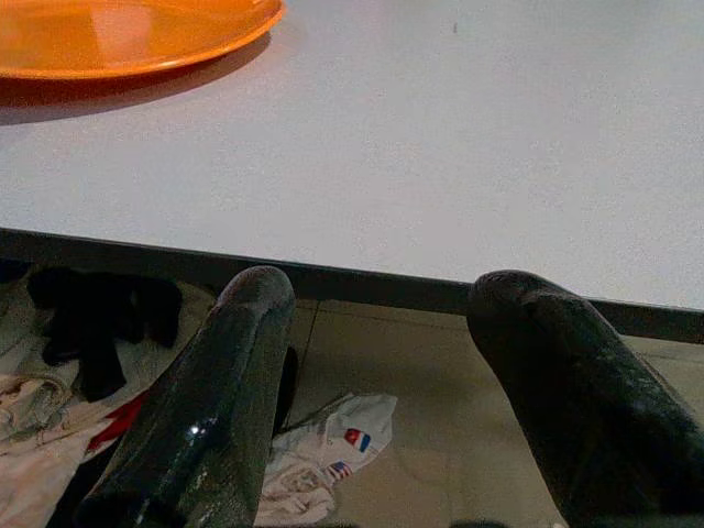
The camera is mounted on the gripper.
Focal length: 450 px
### Would you say the spot at (186, 305) lies more than 1000mm from where the camera is?
No.

### In three-dimensional space, how far apart are the spot at (292, 509) and the spot at (186, 305)? Give it in mm.
About 358mm.

### At what distance from the camera does the spot at (264, 153) appear? Give it in mm.
About 203mm.

### Of the two, the spot at (233, 46) and the spot at (292, 509), which one is farther back?
The spot at (292, 509).

### Ranking the spot at (230, 312) and the spot at (32, 132) by distance from the camera, which comes out farther?
The spot at (32, 132).

### what is distance between the spot at (264, 153) and the spot at (230, 312)
Give it in mm.
About 143mm.

